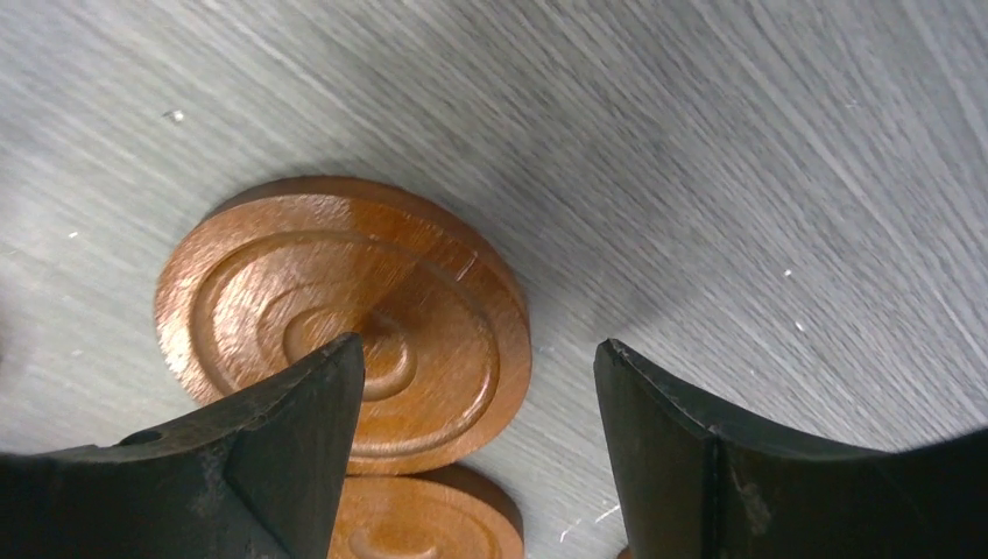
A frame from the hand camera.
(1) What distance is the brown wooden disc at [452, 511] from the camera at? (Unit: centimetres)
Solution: 19.7 centimeters
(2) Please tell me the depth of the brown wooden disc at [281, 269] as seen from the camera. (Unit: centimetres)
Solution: 13.7 centimeters
